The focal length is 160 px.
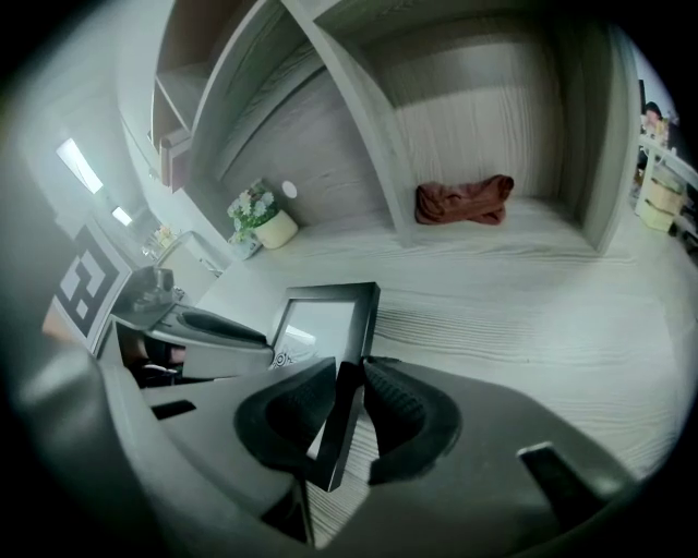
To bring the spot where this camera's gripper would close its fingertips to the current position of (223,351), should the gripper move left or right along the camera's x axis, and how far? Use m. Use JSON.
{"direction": "left", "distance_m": 0.085}

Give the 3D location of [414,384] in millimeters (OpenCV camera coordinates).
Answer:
(31, 51, 66)

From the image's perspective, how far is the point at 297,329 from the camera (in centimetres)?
14.6

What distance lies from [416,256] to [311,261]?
0.623 ft

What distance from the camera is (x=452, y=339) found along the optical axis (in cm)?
11.6

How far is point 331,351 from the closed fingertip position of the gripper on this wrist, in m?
0.021

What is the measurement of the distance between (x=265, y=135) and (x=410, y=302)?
1.467 feet

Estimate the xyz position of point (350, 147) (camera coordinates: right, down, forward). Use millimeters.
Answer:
(4, -231, 253)

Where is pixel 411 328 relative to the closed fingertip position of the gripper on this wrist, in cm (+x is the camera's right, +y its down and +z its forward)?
(6.4, -0.5, 3.3)

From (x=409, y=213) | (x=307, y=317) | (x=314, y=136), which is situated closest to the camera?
(x=307, y=317)

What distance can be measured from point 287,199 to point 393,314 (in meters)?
0.431

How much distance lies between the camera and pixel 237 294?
1.215 ft

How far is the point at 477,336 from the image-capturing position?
0.107 metres

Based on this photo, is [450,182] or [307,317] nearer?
[307,317]

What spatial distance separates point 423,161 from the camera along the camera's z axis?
22.0 cm

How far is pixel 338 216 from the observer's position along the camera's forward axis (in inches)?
15.49

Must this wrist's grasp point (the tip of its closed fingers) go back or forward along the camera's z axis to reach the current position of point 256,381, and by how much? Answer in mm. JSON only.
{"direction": "back", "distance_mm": 43}

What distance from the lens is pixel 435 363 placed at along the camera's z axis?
0.110 meters

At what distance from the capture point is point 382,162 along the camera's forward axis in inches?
5.66

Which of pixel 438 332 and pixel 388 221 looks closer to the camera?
pixel 438 332

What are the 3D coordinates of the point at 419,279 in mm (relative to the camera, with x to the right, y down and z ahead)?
(78, 5, 171)

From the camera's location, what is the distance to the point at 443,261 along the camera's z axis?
0.566 feet

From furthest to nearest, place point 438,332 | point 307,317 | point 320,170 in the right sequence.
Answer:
point 320,170
point 307,317
point 438,332

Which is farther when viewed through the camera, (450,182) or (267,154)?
(267,154)

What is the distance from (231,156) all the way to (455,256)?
594 millimetres

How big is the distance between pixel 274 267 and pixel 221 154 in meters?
0.405

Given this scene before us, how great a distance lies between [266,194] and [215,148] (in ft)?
0.720
